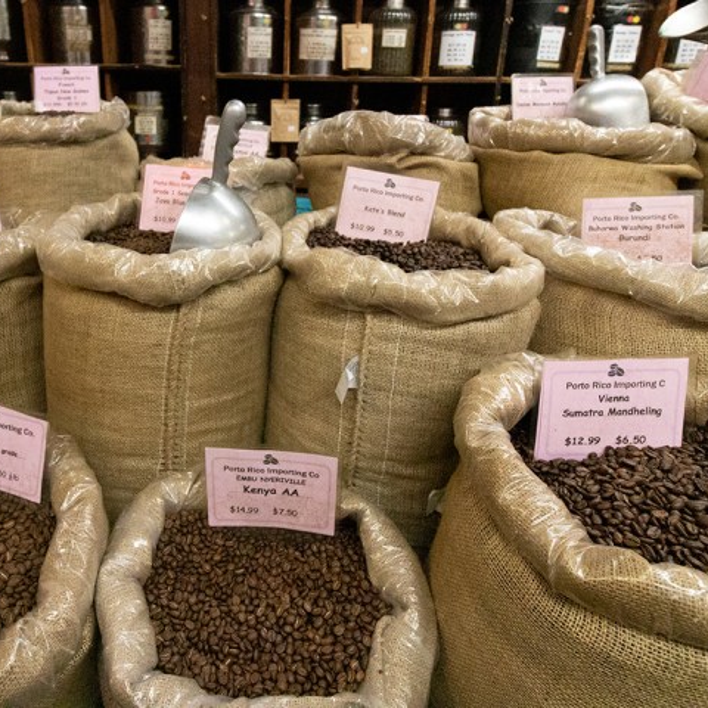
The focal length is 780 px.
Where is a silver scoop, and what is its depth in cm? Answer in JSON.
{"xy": [217, 198], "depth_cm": 113.5}
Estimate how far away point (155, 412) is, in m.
1.095
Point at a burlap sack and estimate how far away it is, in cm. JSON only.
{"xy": [390, 354], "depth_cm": 101.1}
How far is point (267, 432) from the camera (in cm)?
123.3
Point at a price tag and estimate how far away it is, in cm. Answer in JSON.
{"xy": [609, 406], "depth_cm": 92.0}
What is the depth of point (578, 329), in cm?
110.8
